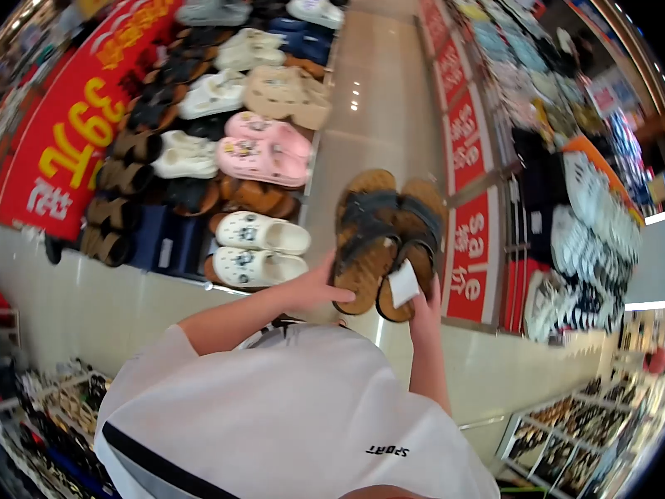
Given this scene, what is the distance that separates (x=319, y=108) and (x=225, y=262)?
0.529m

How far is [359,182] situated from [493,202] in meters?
0.991

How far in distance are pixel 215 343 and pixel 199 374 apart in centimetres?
16.3

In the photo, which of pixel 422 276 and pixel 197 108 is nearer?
pixel 422 276

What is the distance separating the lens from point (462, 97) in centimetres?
138.4

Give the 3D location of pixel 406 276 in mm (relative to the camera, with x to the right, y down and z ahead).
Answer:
(114, 41, 379)

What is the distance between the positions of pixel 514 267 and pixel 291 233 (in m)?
0.923

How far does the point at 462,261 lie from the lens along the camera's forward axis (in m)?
1.297

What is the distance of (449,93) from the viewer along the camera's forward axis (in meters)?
1.571

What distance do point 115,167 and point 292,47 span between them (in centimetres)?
82.1

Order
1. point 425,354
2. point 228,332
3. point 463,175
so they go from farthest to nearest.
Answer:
point 463,175 > point 425,354 > point 228,332

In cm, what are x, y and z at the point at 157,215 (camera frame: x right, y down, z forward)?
(-47.0, -9.5, 56.5)

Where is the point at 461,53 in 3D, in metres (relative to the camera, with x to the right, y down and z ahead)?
(1.020, -1.491, 1.322)

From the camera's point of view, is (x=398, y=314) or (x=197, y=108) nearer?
(x=398, y=314)

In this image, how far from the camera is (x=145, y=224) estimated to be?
1.821 feet

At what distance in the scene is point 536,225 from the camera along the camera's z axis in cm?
80.4

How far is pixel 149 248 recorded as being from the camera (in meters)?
0.559

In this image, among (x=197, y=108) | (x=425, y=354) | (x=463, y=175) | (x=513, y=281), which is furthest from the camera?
(x=463, y=175)

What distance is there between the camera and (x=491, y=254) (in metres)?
1.042

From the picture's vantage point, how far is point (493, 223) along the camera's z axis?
1.063 meters

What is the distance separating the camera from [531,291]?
0.766 m

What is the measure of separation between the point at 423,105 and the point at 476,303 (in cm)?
169.7
